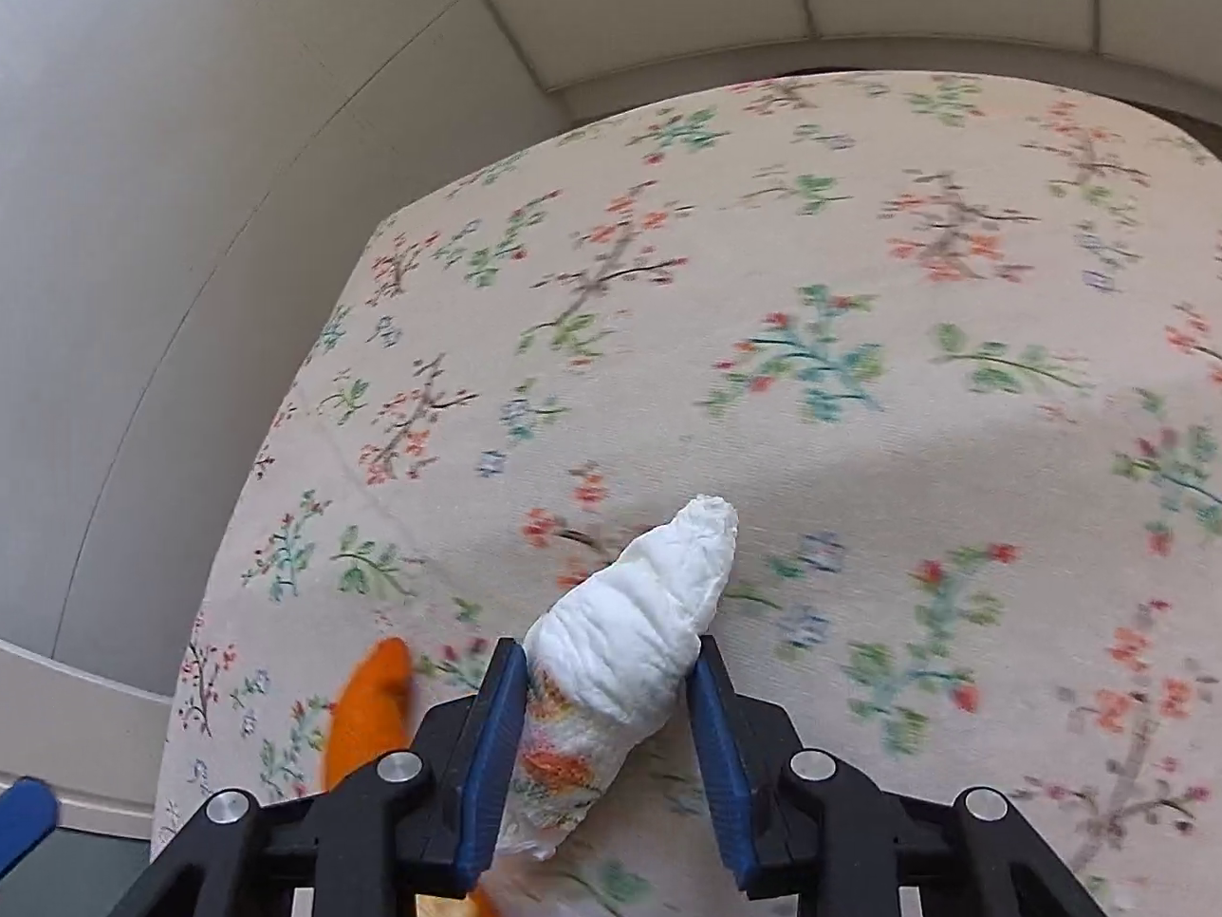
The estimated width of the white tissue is 0.03 m.
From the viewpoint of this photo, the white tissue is 0.11 m away.
